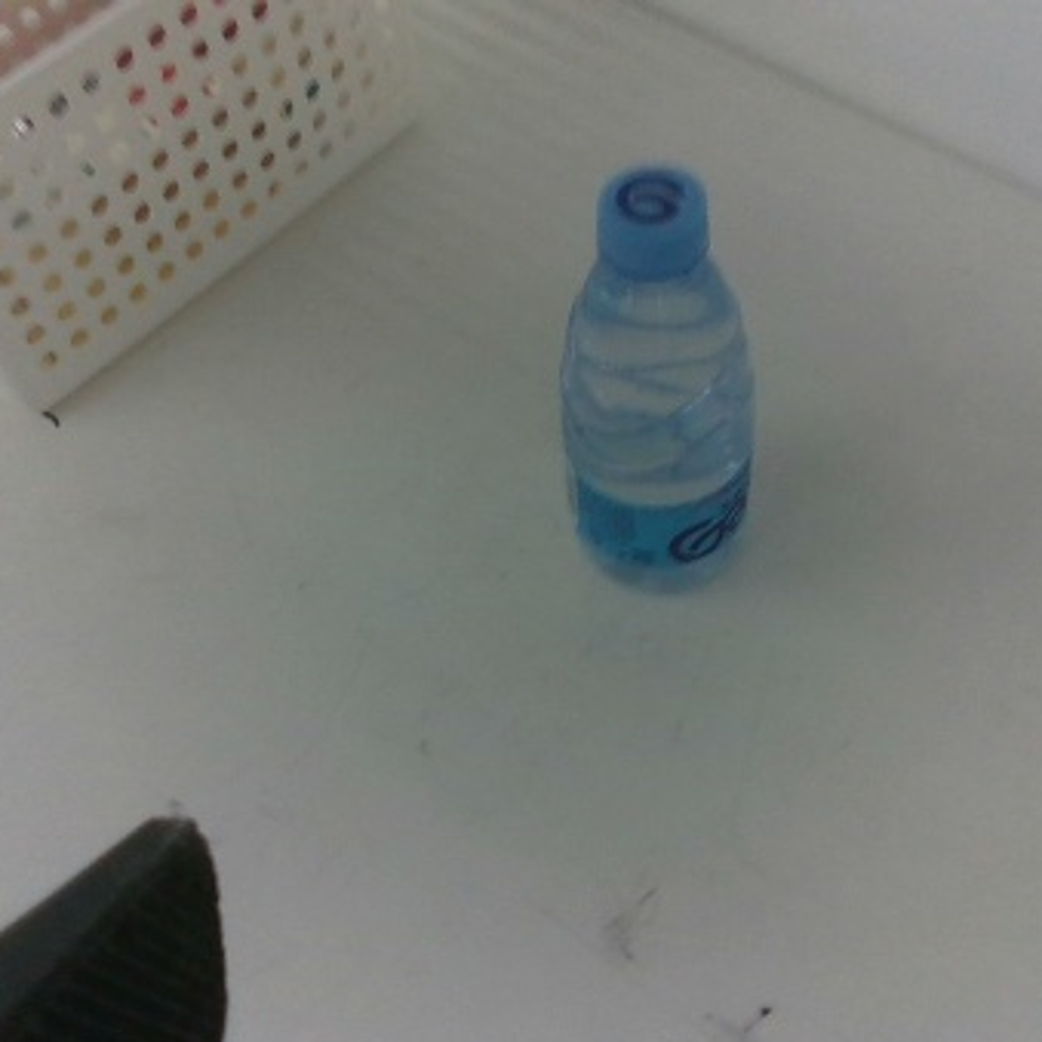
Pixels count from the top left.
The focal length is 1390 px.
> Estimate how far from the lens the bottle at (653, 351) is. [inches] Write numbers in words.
Seventeen inches
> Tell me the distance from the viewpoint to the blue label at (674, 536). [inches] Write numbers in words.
Nineteen inches
